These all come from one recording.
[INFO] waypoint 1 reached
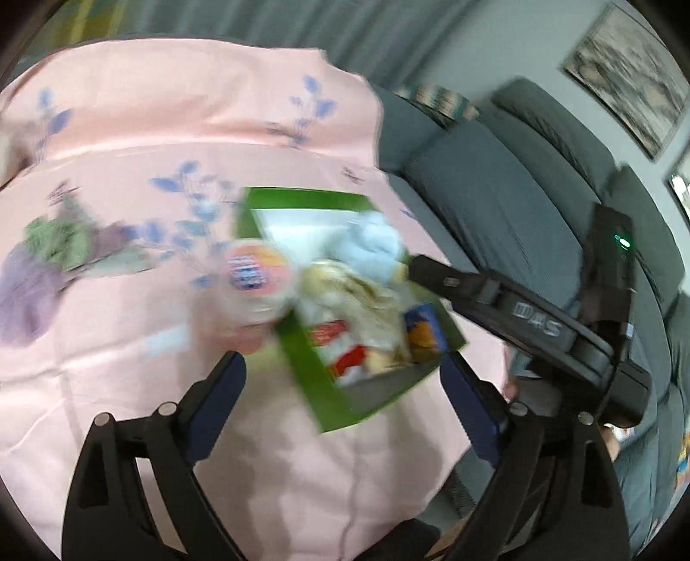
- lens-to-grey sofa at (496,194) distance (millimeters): 679
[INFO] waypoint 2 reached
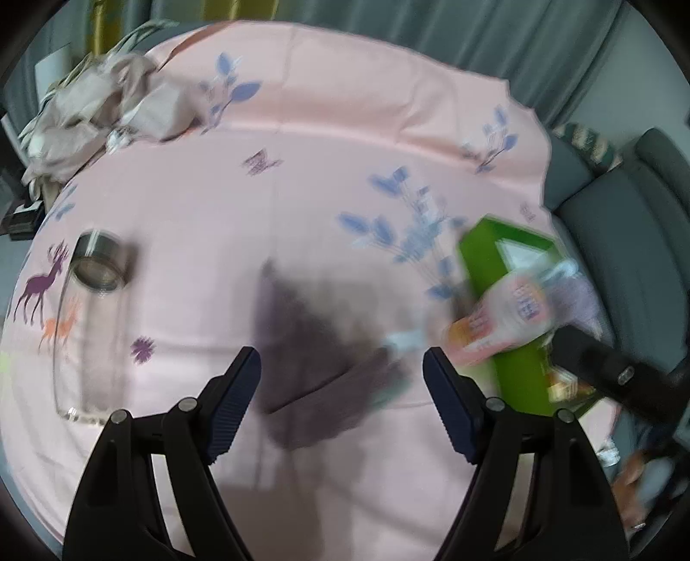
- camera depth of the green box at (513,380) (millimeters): 231
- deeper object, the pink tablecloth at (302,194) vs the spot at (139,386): pink tablecloth at (302,194)
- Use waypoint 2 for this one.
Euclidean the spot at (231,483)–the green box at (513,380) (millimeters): 290
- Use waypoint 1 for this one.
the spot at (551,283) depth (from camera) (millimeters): 608
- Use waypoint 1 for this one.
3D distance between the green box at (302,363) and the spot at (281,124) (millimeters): 511
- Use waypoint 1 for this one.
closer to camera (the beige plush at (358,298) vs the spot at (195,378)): spot at (195,378)
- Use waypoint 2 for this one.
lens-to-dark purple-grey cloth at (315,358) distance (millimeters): 228
